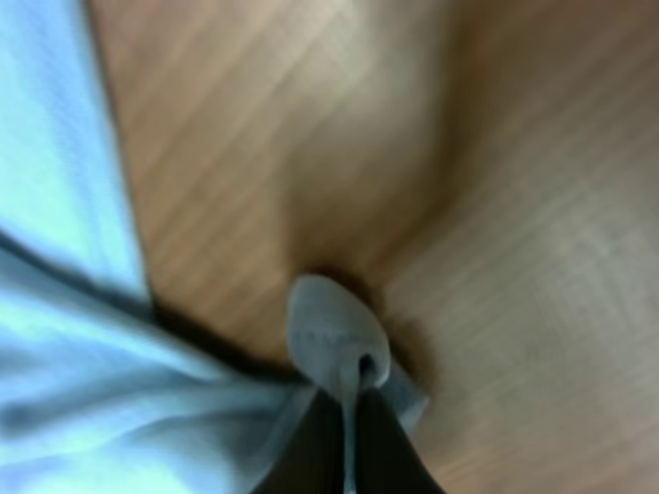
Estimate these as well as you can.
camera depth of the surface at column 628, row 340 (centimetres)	9.7
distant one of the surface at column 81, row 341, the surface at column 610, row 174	surface at column 81, row 341
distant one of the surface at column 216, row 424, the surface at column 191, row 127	surface at column 216, row 424
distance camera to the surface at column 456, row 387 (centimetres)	11.4
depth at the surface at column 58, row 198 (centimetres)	10.9
